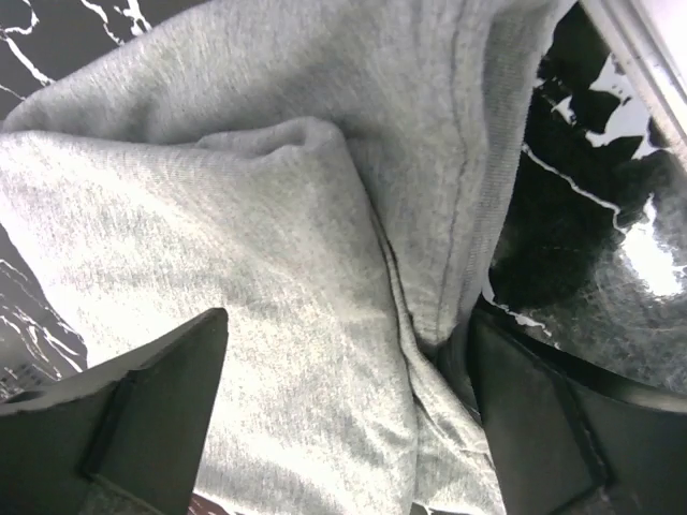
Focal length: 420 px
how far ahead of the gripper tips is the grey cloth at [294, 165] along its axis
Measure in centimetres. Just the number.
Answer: 1.2
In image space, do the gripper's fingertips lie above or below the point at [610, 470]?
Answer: above
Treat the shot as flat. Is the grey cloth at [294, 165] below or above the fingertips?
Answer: above
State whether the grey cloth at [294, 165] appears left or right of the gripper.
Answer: left
